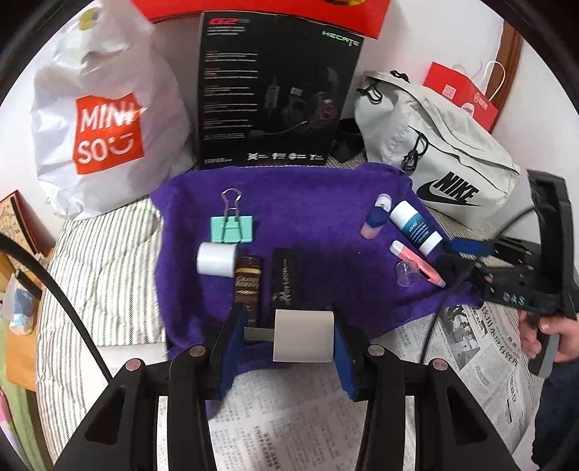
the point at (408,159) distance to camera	0.273 metres
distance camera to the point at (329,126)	0.294 metres
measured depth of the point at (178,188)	0.216 metres
